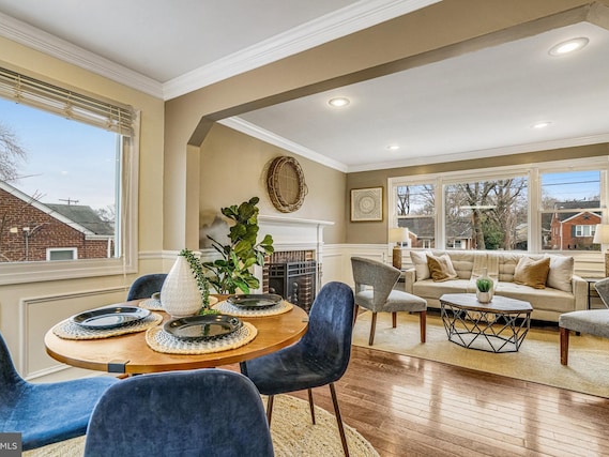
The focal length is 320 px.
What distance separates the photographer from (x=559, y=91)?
2.99 metres

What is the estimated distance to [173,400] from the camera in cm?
62

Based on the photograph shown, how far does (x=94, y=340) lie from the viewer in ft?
3.85

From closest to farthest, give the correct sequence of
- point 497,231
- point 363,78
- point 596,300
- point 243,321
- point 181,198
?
point 243,321
point 363,78
point 181,198
point 596,300
point 497,231

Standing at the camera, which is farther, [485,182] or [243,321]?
[485,182]

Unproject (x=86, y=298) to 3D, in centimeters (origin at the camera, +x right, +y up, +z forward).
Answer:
(-164, -52, 231)

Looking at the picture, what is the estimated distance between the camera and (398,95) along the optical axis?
302 centimetres

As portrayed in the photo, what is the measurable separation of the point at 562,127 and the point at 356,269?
308 cm

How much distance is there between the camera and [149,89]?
271 centimetres

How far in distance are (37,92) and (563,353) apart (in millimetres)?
4641

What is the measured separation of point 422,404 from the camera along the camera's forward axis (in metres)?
2.23

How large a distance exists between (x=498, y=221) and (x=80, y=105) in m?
5.43

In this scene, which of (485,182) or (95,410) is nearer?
(95,410)

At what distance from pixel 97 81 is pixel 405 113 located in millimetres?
2893

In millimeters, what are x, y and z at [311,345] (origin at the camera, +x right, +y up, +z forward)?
(39, -673, 1832)

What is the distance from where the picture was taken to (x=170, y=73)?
102 inches

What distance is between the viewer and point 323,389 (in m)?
2.41

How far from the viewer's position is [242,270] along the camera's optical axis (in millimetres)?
2845

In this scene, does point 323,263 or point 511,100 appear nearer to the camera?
point 511,100

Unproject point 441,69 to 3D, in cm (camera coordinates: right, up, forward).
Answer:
(107, 125, 254)

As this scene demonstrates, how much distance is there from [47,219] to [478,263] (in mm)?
5167

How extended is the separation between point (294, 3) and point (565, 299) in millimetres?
4182

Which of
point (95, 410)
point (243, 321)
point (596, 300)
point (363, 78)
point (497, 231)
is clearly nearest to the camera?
point (95, 410)
